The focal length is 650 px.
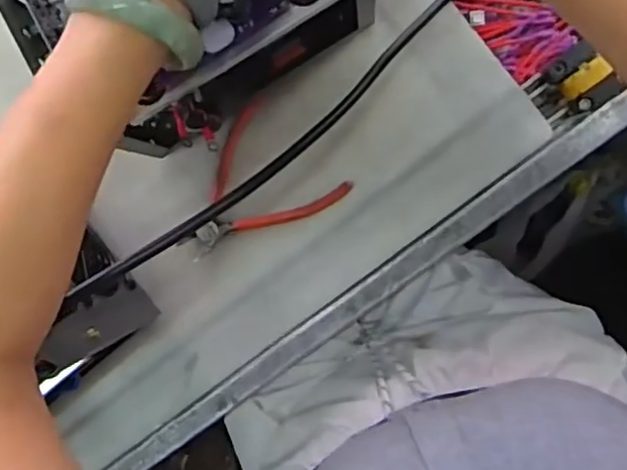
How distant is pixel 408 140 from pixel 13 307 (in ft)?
1.137

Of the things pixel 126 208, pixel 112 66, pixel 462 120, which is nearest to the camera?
pixel 112 66

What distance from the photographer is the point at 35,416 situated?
29.2 centimetres

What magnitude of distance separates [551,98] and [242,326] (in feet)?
1.093

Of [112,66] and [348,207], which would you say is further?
[348,207]

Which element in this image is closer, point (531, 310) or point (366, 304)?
point (366, 304)

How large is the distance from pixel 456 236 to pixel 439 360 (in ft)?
0.352

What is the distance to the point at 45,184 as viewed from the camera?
0.934ft

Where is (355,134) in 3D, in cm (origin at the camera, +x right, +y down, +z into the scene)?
(3.5, -8.4, 54.2)

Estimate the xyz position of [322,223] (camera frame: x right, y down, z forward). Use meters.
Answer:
(0.008, -0.010, 0.550)

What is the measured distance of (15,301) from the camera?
0.936ft

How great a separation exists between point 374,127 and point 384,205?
6.5cm

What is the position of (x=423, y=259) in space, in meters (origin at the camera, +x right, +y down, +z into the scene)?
(0.090, 0.020, 0.536)

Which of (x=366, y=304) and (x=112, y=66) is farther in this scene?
(x=366, y=304)

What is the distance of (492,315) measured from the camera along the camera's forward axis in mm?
596

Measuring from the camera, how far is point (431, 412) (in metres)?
0.341

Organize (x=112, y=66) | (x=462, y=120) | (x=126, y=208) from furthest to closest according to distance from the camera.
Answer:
(x=126, y=208) > (x=462, y=120) > (x=112, y=66)

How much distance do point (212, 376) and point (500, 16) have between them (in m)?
0.412

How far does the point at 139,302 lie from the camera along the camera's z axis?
1.772ft

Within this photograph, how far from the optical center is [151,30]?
29.7 centimetres

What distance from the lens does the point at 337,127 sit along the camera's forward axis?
0.543 metres

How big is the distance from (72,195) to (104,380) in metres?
0.321

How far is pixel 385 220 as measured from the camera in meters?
0.542
